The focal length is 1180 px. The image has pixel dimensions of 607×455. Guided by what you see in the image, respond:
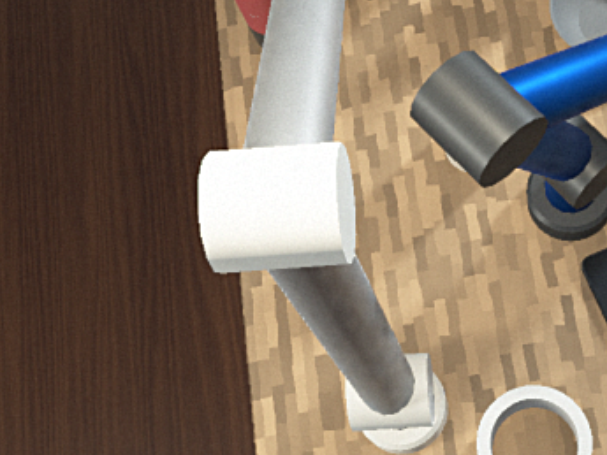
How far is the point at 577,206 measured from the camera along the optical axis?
3.248ft

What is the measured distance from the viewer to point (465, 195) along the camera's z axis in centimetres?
112.7

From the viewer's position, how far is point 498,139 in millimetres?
737

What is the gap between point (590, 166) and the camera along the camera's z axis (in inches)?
37.67

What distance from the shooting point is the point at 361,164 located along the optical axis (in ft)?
3.803

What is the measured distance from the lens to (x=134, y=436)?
6.650 feet

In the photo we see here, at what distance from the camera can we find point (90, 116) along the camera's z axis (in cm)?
223.7
